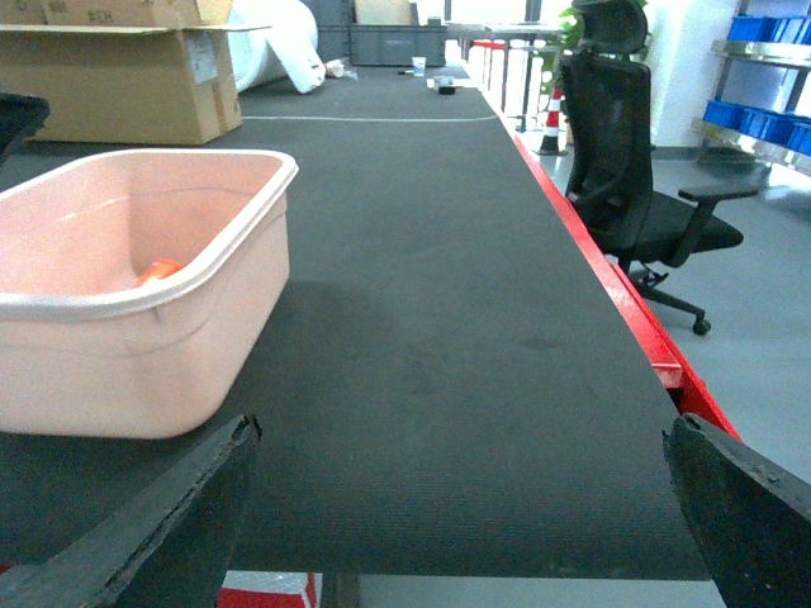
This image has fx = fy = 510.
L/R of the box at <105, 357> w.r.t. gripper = left
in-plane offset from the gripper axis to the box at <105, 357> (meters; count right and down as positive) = [-0.204, 0.111]
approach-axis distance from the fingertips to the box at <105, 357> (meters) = 0.182
